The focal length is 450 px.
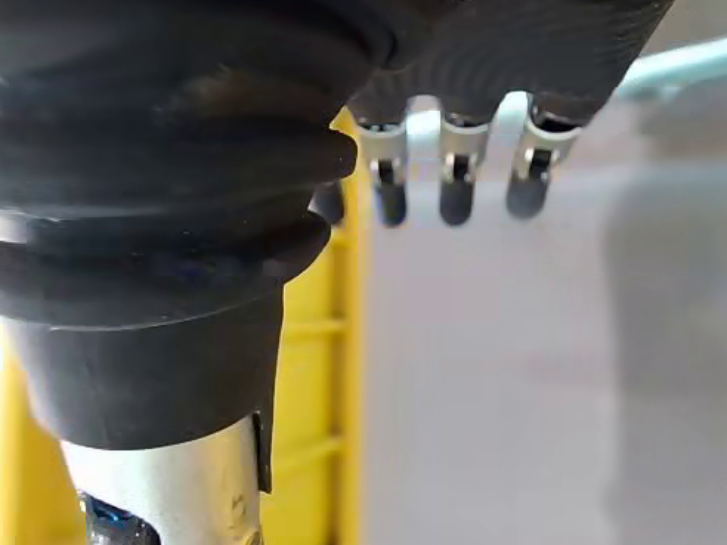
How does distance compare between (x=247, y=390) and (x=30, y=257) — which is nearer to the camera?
(x=30, y=257)

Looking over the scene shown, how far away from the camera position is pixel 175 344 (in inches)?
2.73

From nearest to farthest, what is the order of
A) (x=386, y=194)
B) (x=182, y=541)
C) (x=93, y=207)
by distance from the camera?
(x=93, y=207) < (x=182, y=541) < (x=386, y=194)

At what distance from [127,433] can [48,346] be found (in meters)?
0.018

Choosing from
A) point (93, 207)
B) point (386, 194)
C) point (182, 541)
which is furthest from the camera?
point (386, 194)

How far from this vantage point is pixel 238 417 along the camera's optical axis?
8.0cm

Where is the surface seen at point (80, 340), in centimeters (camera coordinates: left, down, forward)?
(3.9, 0.9, 6.4)

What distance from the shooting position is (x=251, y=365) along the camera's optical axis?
0.259ft

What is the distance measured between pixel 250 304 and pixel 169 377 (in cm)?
1.6

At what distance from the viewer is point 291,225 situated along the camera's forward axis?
0.072m

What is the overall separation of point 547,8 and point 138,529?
0.350 ft

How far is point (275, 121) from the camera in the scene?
57mm

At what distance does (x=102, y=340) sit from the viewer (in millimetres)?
65

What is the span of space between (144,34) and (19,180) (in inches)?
0.76

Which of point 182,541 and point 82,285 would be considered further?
point 182,541

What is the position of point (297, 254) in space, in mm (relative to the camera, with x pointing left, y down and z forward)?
(10, -3, 71)

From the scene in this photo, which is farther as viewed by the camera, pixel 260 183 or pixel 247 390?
pixel 247 390

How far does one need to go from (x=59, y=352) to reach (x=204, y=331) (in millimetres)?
19

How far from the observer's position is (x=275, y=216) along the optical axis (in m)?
0.068

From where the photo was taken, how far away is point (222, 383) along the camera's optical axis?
76mm

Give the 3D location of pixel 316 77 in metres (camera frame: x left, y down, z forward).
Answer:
(0.006, -0.025, 0.057)

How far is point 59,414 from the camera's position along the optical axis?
0.227ft
